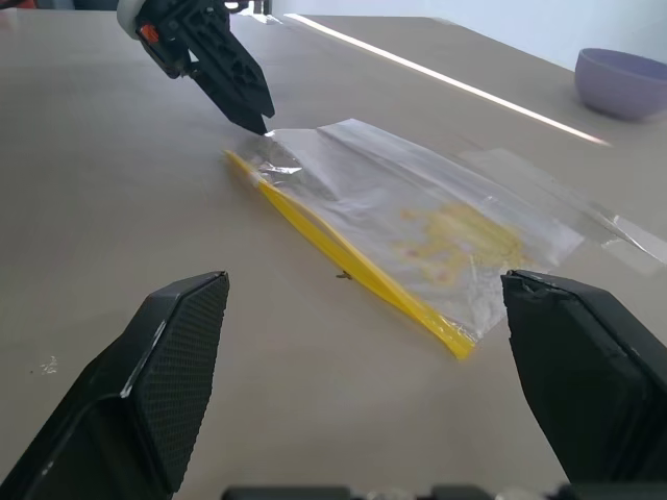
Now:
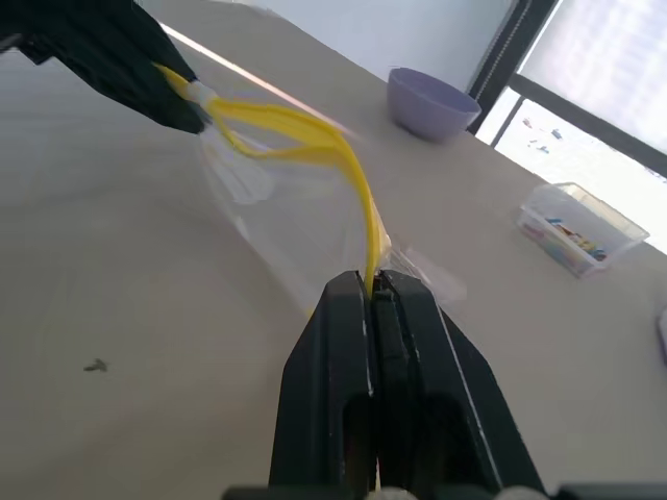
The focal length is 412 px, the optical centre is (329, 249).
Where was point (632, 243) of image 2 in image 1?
out of view
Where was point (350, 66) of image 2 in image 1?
[526, 57]
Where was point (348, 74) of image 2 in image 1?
[525, 64]
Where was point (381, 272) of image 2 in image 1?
on the gripper
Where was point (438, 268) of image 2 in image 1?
[648, 236]
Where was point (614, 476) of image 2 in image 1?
out of view
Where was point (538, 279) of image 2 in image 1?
out of view
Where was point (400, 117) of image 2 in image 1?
[589, 97]
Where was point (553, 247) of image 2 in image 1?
out of view
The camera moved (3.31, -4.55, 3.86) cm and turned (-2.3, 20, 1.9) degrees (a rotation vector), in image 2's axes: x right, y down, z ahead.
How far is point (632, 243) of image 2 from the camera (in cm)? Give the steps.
In image 1: out of view, so can't triangulate
Estimated depth ≈ 43.1 cm
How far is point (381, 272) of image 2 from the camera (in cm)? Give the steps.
In image 1: it moves with the camera, so can't triangulate
Estimated depth ≈ 8.8 cm
